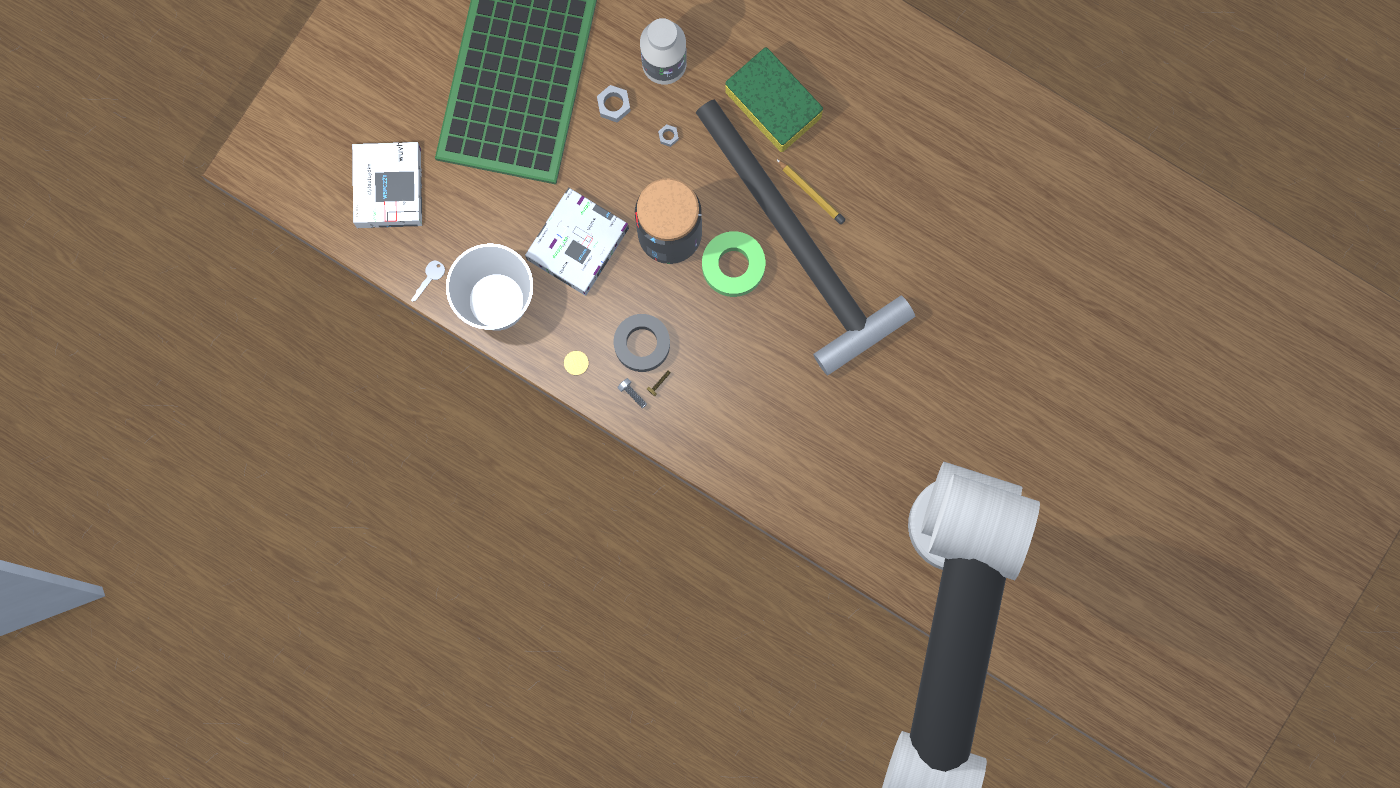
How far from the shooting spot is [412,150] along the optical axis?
2593 mm

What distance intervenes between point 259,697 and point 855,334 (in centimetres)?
124.2

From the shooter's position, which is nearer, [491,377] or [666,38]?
[666,38]

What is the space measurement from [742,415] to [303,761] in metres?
1.121

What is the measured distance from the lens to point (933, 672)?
2.183 meters

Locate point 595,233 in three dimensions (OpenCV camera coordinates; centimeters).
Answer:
(-10.9, -16.7, 258.2)

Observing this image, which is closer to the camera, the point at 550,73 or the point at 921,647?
the point at 550,73

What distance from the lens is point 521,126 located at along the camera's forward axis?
2.610 m

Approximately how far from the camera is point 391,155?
2592 mm

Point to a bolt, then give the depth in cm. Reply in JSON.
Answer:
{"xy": [631, 392], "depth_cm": 257.4}

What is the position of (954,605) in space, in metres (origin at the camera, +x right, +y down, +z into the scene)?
(0.222, 0.184, 2.165)

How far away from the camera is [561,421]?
3.471m

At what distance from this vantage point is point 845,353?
2565 millimetres

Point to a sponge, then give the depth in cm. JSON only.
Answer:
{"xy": [773, 99], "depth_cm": 259.0}

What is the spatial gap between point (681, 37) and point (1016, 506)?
67.9 cm

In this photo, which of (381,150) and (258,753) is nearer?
(381,150)

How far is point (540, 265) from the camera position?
8.477ft

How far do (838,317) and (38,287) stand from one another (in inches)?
55.85

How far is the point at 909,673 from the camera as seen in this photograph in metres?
3.419
